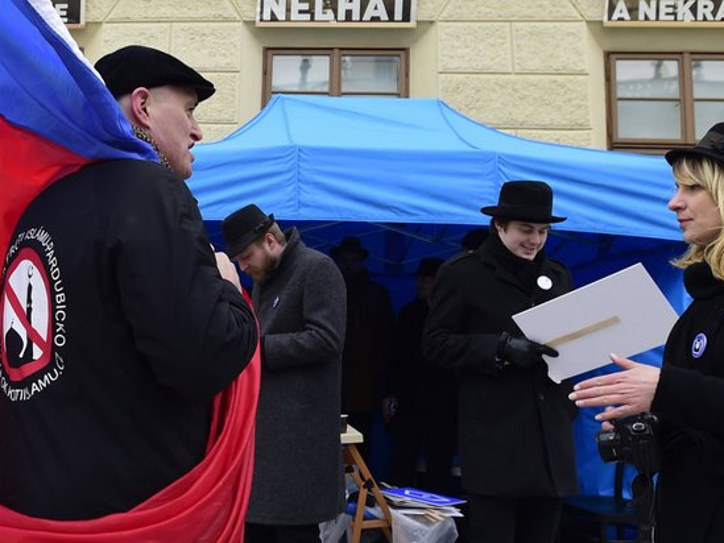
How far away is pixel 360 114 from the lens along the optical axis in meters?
5.76

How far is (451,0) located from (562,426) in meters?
5.85

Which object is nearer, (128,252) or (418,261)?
(128,252)

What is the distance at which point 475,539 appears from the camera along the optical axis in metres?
2.98

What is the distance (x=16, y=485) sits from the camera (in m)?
1.44

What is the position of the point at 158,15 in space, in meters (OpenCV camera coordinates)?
(-2.03, -2.55, 8.19)

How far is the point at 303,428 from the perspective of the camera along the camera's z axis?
3346 mm

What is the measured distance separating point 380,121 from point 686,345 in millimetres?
4027

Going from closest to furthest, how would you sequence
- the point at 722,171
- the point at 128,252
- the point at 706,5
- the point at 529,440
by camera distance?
the point at 128,252 → the point at 722,171 → the point at 529,440 → the point at 706,5

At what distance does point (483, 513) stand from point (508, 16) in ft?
19.9

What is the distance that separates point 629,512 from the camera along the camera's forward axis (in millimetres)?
4454

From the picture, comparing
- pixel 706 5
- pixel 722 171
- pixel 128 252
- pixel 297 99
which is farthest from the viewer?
pixel 706 5

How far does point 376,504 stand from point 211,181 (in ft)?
6.81

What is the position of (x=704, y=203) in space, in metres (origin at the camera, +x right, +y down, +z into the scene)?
(0.74, -0.15, 1.79)

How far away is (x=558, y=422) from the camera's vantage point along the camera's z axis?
3.09m

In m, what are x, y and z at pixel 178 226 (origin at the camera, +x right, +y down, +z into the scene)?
(-0.33, -0.08, 1.46)

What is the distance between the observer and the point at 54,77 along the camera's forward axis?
4.73 ft

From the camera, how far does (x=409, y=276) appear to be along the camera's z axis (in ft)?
22.4

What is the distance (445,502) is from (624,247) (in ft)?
7.07

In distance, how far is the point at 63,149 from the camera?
1574 millimetres

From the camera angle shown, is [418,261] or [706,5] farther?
[706,5]

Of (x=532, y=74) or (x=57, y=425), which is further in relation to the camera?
(x=532, y=74)

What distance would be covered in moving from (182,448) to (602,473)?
4049mm
